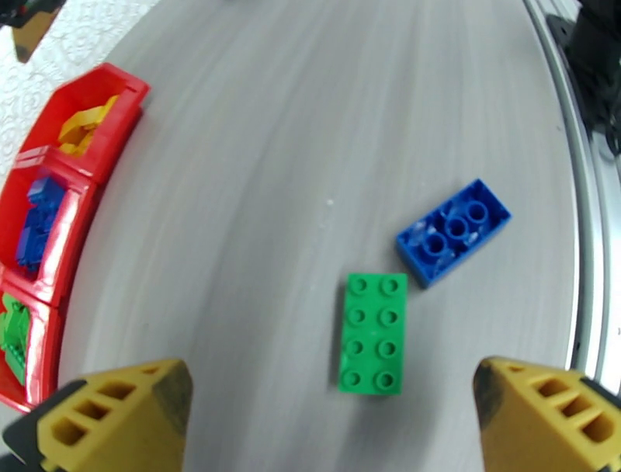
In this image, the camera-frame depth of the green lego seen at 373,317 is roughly 6.2 in.
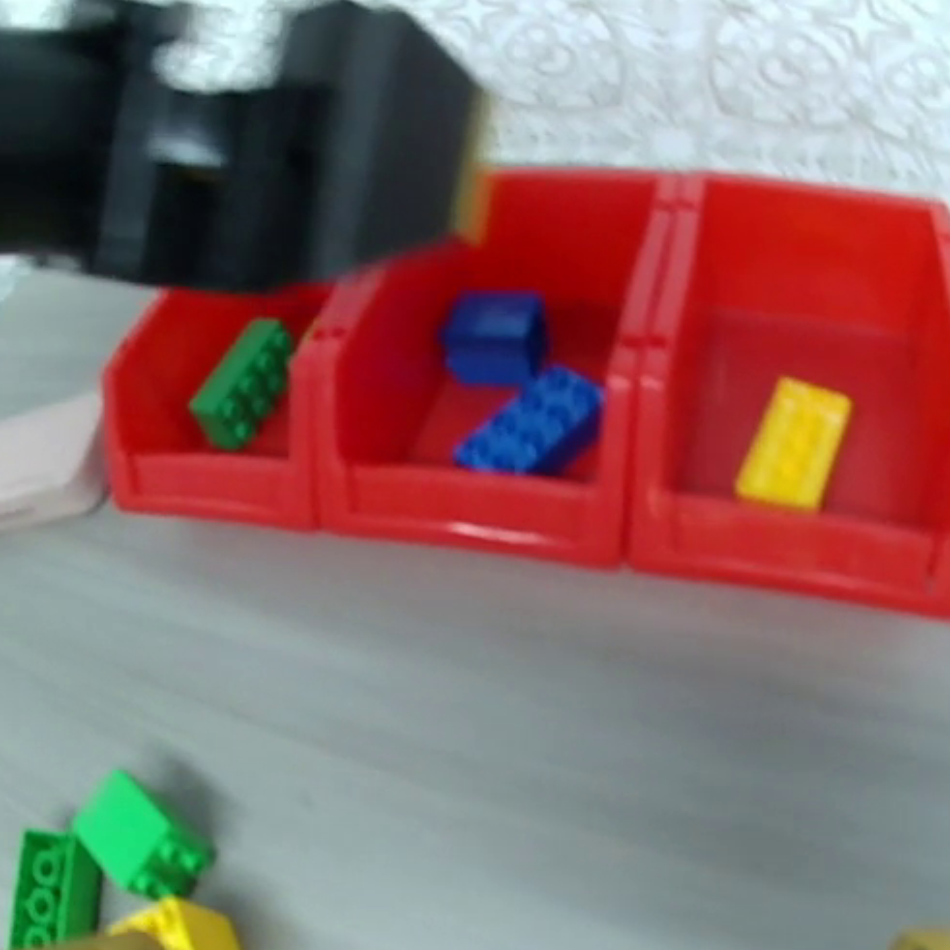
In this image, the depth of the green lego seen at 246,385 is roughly 14.4 in.
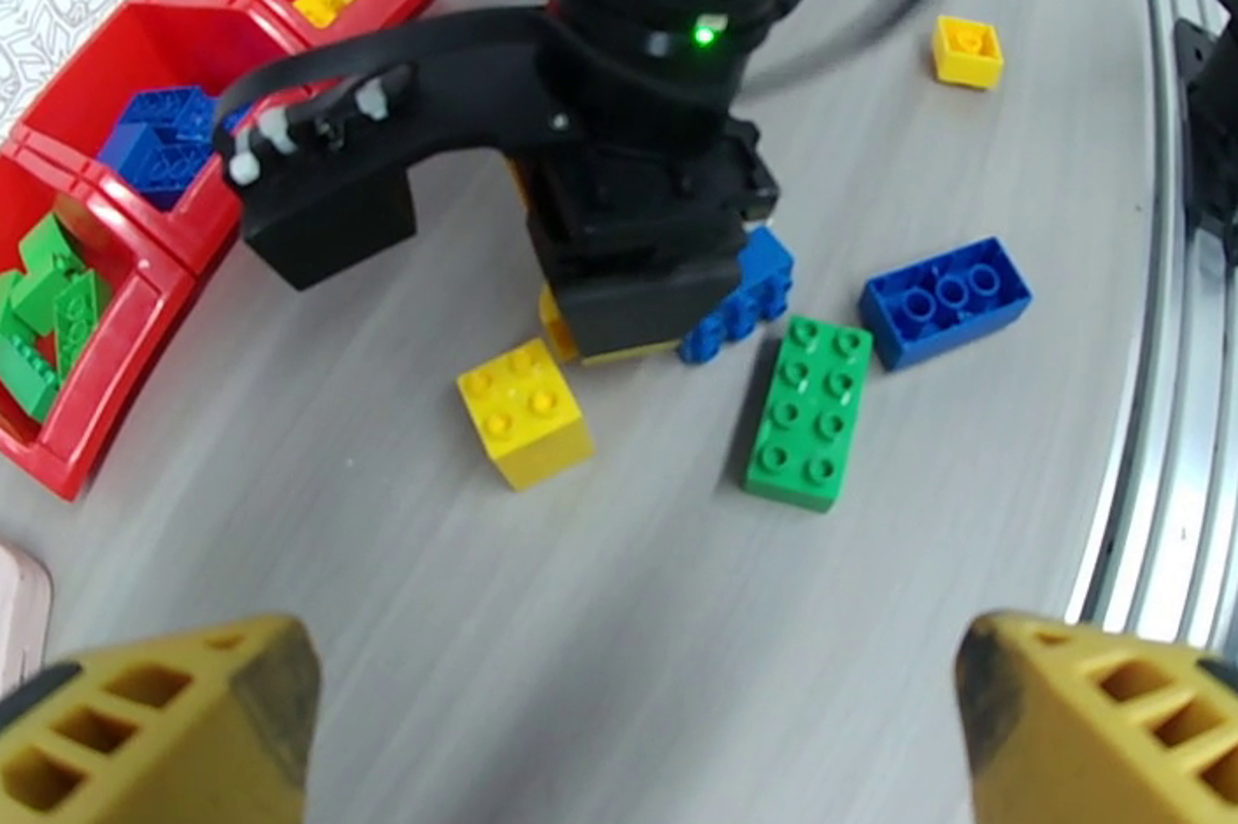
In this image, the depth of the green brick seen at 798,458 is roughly 9.2 in.
